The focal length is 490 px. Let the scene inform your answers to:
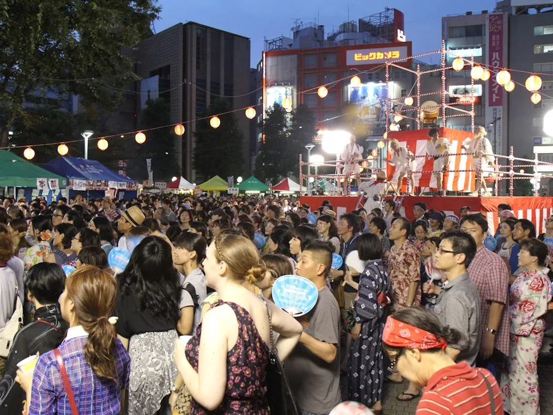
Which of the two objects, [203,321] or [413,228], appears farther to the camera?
[413,228]

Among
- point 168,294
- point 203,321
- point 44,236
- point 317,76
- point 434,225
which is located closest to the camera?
point 203,321

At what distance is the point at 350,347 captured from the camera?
4564mm

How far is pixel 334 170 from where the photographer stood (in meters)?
48.8

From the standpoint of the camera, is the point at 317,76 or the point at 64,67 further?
the point at 317,76

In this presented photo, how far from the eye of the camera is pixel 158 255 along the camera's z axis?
10.4ft

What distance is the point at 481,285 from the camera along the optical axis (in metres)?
4.06

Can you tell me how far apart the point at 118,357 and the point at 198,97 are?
158 feet

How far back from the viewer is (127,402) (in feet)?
9.74

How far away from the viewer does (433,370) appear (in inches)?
75.0

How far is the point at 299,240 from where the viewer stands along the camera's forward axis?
5.08m

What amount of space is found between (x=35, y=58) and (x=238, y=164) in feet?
92.9

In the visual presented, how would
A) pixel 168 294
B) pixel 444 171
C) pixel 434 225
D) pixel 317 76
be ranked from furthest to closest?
pixel 317 76 > pixel 444 171 > pixel 434 225 > pixel 168 294

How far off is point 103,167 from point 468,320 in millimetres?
17853

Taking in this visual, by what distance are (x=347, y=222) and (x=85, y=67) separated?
46.3 ft

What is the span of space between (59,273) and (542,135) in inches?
2235

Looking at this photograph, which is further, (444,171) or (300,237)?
(444,171)

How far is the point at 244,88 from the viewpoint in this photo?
52.5 metres

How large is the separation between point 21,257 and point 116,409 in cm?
414

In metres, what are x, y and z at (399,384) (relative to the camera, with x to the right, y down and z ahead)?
(1.36, 1.97, 5.44)

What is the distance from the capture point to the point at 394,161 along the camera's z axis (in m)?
15.3

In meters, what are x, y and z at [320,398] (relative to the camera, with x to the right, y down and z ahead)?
(0.28, 1.21, 3.13)

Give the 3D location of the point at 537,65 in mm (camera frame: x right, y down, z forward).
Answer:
(27724, -15089, 51857)
